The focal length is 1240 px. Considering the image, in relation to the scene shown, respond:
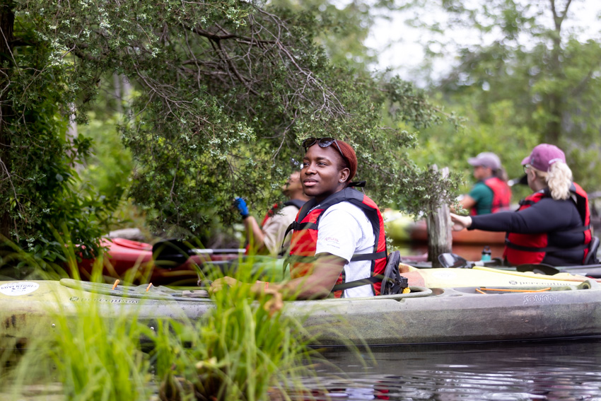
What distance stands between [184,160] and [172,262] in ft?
8.91

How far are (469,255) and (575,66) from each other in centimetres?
1481

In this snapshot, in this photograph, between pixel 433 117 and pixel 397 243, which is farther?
pixel 397 243

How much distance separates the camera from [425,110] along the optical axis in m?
11.1

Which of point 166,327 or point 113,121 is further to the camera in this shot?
point 113,121

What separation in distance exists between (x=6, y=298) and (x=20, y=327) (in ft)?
0.86

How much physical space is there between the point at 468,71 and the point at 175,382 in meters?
35.1

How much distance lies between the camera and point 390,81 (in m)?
11.1

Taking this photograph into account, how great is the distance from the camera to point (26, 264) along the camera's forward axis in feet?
31.4

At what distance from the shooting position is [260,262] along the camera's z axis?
10.5 metres

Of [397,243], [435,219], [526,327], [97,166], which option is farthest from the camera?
[397,243]

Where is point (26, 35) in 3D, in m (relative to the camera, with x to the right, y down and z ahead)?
(-2.04, -1.23, 9.24)

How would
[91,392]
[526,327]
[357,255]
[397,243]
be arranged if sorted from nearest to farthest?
[91,392], [357,255], [526,327], [397,243]

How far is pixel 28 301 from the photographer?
7.62 metres

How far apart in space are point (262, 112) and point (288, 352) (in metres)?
5.41

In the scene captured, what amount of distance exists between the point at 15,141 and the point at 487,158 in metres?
9.96

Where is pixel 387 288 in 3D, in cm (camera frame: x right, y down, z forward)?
(56, 56, 796)

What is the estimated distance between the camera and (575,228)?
11.2 meters

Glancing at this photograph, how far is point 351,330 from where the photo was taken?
7566mm

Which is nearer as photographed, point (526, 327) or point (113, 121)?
point (526, 327)

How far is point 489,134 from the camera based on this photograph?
29.5 meters

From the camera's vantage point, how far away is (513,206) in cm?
2939

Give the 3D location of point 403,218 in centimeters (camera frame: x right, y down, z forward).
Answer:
(202, 36, 2433)
